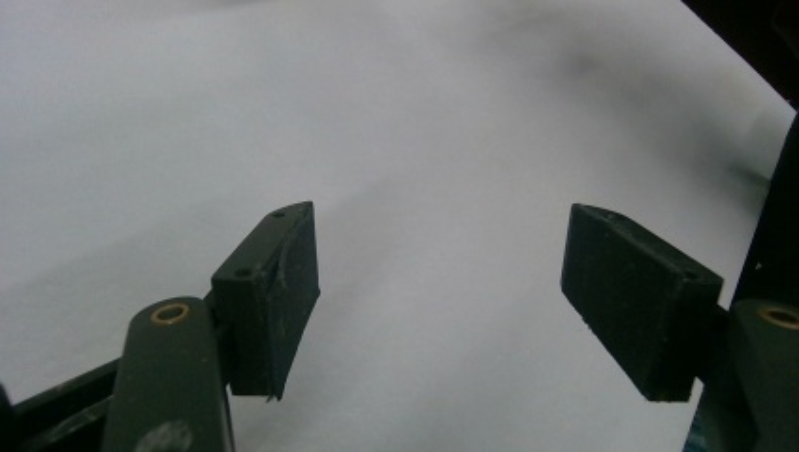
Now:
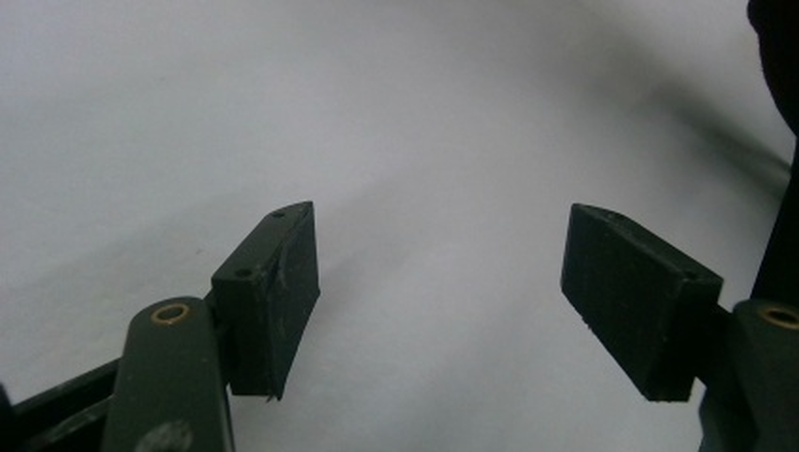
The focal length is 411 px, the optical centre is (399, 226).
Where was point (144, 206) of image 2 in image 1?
[95, 261]
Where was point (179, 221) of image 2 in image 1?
[131, 276]
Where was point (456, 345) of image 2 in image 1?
[412, 394]
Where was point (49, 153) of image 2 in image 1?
[1, 212]
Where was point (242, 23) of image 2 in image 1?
[206, 76]
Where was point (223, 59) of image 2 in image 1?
[185, 112]
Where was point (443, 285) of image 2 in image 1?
[400, 332]
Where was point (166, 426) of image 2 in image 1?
on the gripper
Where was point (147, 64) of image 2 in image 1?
[108, 120]
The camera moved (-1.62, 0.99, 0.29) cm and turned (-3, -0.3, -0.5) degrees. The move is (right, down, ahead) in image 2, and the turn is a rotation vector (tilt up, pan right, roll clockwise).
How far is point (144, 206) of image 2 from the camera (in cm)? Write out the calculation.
Same point in image 1: (95, 261)
Lens distortion: small
With the camera's turn undone = (95, 261) rotated by (3, 0.3, 0.5) degrees = (99, 237)
Parallax in x = 99 - 144 = -45 px
Pixels from centre = 99 - 399 = -300 px
Depth = (focal length * move right - pixels from centre * move ahead) / parallax = (411 * (-1.62) - (-300) * 0.29) / (-45) = (-665.82 - (-87)) / (-45) = -578.82 / (-45) = 12.9 cm
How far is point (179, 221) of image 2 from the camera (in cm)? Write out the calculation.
Same point in image 1: (131, 276)
Lens distortion: small
With the camera's turn undone = (131, 276) rotated by (3, 0.3, 0.5) degrees = (135, 252)
Parallax in x = 135 - 179 = -44 px
Pixels from centre = 135 - 399 = -264 px
Depth = (focal length * move right - pixels from centre * move ahead) / parallax = (411 * (-1.62) - (-264) * 0.29) / (-44) = (-665.82 - (-76.56)) / (-44) = -589.26 / (-44) = 13.4 cm
